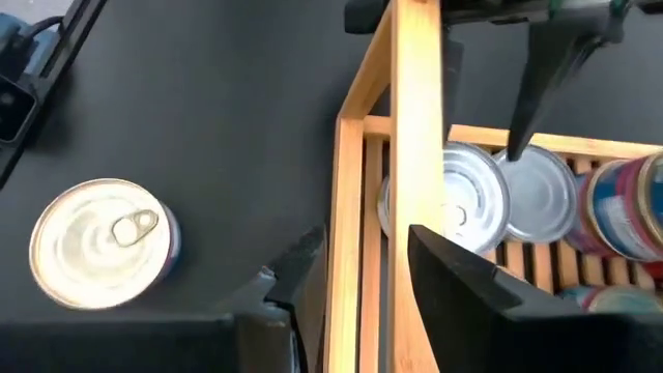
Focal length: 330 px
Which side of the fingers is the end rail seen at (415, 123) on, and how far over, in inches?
1.0 to the right

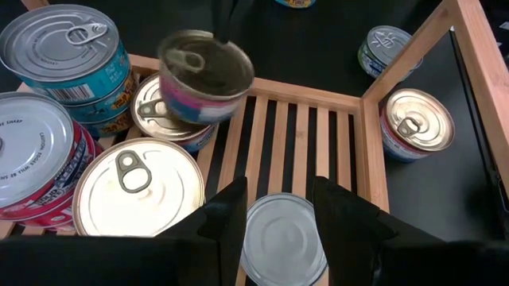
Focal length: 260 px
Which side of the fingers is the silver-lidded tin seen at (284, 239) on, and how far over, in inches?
0.5 to the right

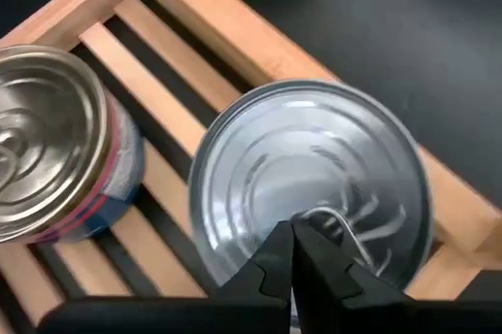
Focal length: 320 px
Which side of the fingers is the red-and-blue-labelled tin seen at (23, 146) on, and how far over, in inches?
4.3 to the left

